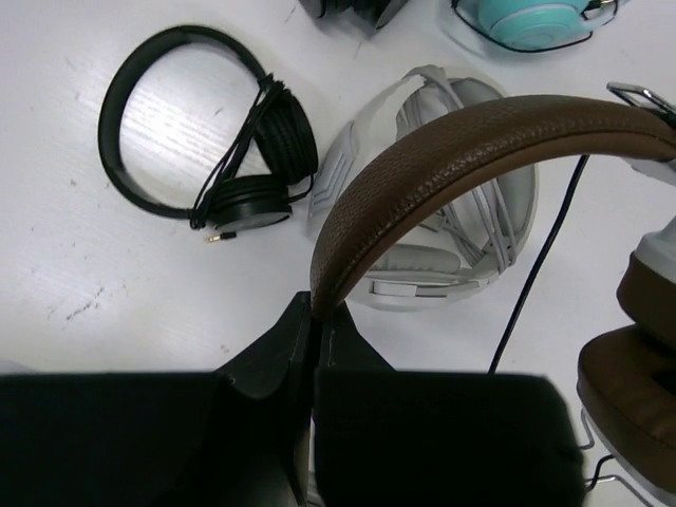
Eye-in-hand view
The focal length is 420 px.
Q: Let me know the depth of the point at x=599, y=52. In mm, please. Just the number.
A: 414
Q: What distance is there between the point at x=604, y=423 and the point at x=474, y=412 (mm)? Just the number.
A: 179
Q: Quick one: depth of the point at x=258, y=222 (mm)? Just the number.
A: 341
